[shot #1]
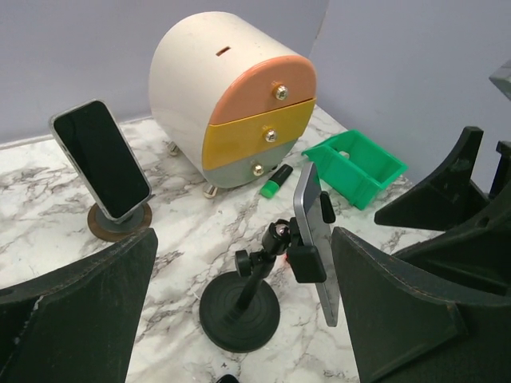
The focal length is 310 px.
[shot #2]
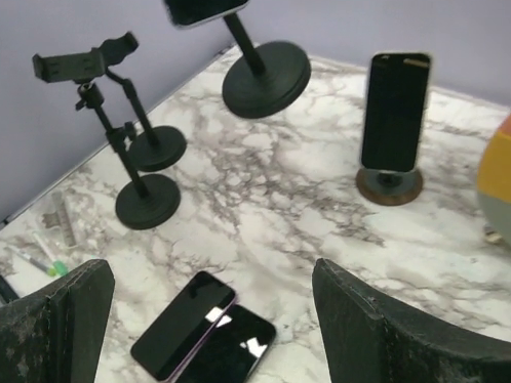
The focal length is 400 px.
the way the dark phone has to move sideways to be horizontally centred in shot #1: right.
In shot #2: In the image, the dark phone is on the right.
